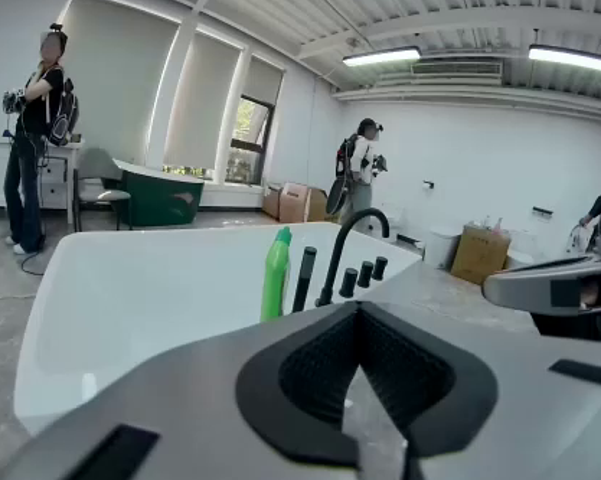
The distance between the camera and the surface at (x=185, y=277) comes out to 0.64 m.
For the surface at (x=365, y=67) versus the dark green tub @ (x=160, y=193), closer to the camera is the dark green tub @ (x=160, y=193).
Measured in 3D, the distance from the surface at (x=451, y=46) to the dark green tub @ (x=160, y=193) is 3.82 m.
The range from the camera to the surface at (x=473, y=178) is 2.35 m.
The surface at (x=258, y=201) lies at roughly 3.68 m from the camera.
